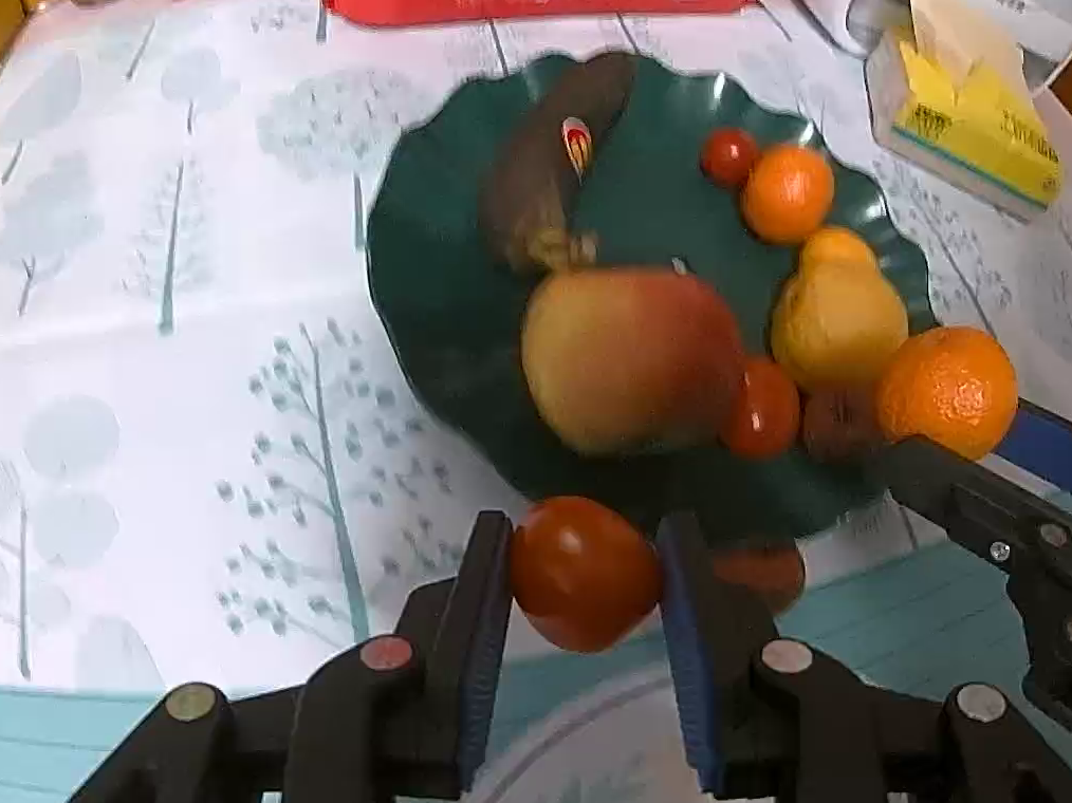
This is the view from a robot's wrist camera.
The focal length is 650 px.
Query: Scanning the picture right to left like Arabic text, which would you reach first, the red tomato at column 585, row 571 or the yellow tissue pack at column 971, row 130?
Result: the yellow tissue pack
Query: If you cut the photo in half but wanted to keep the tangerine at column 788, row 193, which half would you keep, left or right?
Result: right
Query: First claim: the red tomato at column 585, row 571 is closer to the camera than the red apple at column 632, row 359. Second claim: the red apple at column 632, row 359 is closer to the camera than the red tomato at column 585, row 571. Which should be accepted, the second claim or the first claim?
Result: the first claim
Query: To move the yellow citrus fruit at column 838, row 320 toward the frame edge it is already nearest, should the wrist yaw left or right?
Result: left
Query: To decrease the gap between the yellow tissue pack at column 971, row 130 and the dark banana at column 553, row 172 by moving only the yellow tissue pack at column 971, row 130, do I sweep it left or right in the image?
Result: left
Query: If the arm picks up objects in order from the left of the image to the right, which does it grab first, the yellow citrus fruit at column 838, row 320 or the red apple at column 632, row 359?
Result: the red apple
